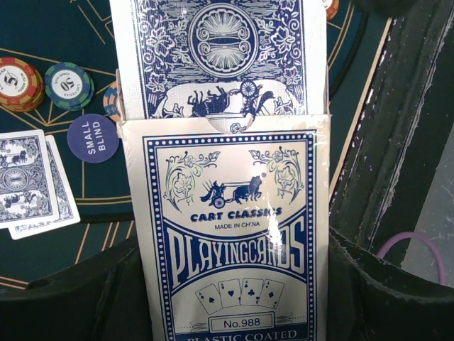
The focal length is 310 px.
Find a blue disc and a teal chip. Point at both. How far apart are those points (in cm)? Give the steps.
Blue disc: pixel (93, 138), depth: about 29.1 cm
Teal chip: pixel (68, 85), depth: about 27.8 cm
Difference across the image: about 5.0 cm
Depth difference = 29.1 - 27.8 = 1.3 cm
Distance = sqrt(difference across the image^2 + depth difference^2) = sqrt(5.0^2 + 1.3^2) = 5.2 cm
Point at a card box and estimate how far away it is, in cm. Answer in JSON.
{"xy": [230, 235], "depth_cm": 9.9}
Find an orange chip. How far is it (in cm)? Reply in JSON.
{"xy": [13, 81], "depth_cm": 25.9}
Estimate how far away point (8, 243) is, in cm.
29.2
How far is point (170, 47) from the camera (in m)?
0.091
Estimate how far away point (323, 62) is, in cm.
9.9
